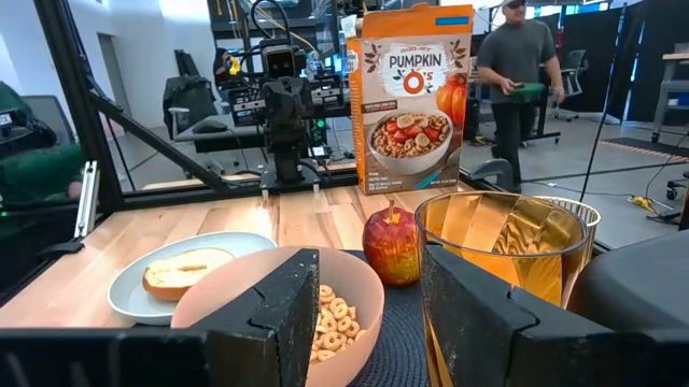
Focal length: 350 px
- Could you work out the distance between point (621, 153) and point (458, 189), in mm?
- about 4080 mm
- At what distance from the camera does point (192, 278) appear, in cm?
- about 40.6 cm
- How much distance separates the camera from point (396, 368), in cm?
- about 29.6 cm
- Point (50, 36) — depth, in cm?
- about 58.5 cm
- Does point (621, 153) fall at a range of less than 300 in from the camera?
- yes
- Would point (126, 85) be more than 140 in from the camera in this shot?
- yes
